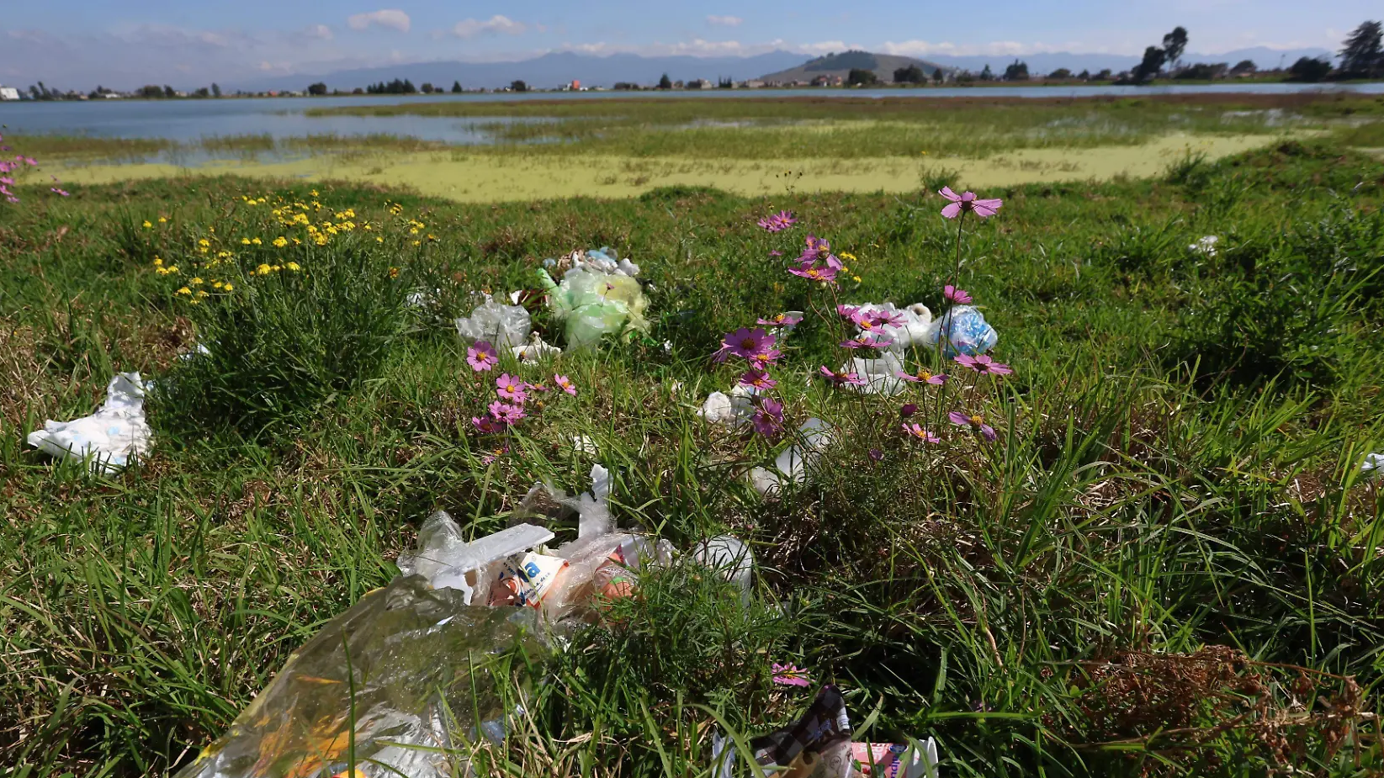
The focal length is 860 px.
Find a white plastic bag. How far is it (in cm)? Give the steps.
Location: (102, 431)
Edges: (46, 454), (144, 410)
Size in the image = sqrt((144 - 46)**2 + (454 - 410)**2) = 107 px
Real size ~ 17.0 cm
Distance = focal length * real size / size in the image = 860 * 17.0 / 107 = 136.6 cm
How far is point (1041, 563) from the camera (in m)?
1.063
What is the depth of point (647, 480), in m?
1.200
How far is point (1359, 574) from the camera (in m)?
1.029
